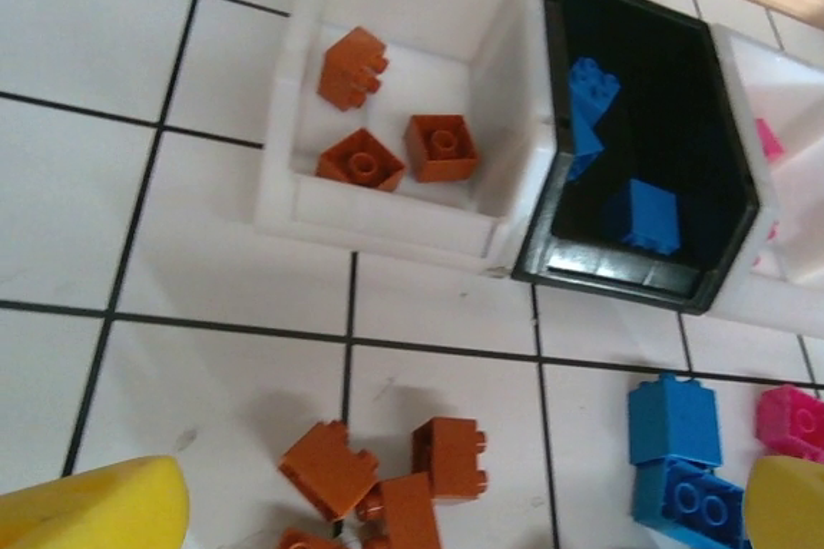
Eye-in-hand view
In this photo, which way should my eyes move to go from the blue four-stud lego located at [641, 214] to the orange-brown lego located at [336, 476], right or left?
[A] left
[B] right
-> A
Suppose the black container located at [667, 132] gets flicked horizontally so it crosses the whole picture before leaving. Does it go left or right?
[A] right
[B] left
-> B
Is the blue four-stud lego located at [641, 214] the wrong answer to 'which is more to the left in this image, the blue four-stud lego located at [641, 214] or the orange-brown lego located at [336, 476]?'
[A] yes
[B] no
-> A
